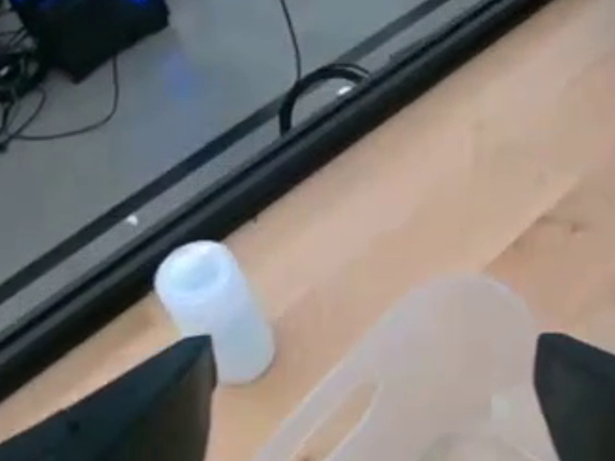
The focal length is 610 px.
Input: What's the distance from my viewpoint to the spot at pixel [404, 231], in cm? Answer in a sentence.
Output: The z-distance from the camera to the spot at pixel [404, 231] is 30.0 cm.
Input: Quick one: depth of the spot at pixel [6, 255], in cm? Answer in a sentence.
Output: The spot at pixel [6, 255] is at a depth of 171.2 cm.
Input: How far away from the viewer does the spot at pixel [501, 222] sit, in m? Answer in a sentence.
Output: In this image, the depth of the spot at pixel [501, 222] is roughly 0.290 m.
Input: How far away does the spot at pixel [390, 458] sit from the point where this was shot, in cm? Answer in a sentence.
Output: Measured from the camera, the spot at pixel [390, 458] is 22.8 cm away.
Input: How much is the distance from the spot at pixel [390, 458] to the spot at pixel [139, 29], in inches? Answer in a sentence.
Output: As the crow flies, the spot at pixel [390, 458] to the spot at pixel [139, 29] is 95.8 in.
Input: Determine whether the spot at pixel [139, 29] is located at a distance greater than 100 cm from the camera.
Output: yes
